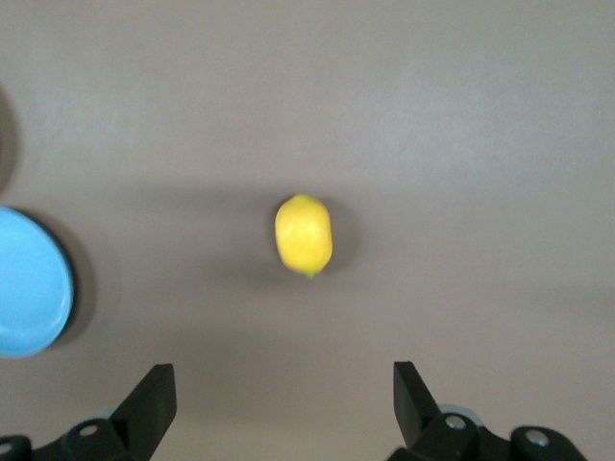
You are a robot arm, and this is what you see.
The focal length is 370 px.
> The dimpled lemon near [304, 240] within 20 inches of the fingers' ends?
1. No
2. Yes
2
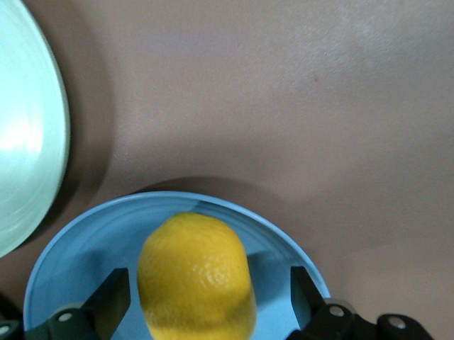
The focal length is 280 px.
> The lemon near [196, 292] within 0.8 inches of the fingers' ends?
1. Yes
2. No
2
